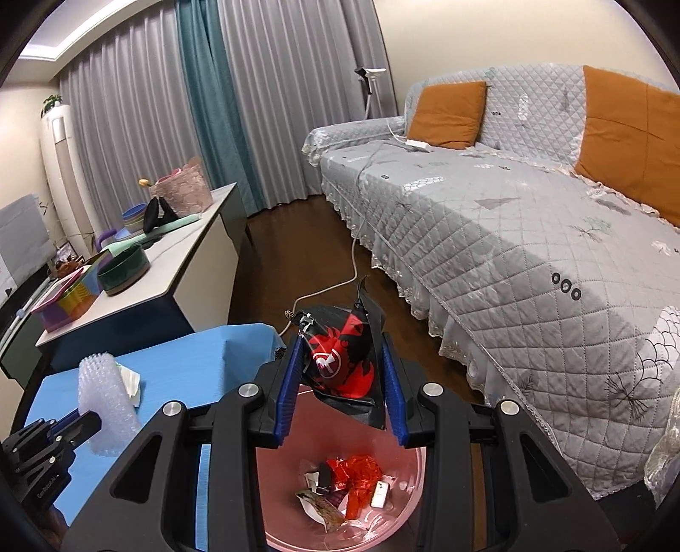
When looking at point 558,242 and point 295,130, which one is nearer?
point 558,242

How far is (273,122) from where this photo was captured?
1817 mm

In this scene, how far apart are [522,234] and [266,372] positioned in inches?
14.90

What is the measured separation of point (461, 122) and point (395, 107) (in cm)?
124.6

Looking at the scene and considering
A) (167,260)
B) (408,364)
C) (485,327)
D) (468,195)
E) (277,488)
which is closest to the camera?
(408,364)

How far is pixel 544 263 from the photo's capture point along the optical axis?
255 millimetres

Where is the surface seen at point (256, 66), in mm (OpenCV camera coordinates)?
(-685, -1727, 1521)

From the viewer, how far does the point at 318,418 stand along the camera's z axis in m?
0.37

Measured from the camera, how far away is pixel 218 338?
0.41m

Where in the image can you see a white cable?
[335,286]

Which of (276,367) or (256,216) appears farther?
(256,216)

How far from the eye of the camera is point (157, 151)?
1617 mm

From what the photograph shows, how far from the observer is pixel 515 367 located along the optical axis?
13.18 inches

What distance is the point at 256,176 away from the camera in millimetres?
2005

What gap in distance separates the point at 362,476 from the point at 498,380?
1.012 ft

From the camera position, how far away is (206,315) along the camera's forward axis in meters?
0.54

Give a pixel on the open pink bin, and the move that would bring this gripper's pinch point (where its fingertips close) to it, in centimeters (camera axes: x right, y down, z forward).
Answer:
(340, 488), offset (0.0, 37.2, 25.6)

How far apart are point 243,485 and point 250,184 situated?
89.13 inches

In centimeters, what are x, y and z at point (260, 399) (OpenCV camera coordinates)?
(-2.5, 3.8, 7.3)
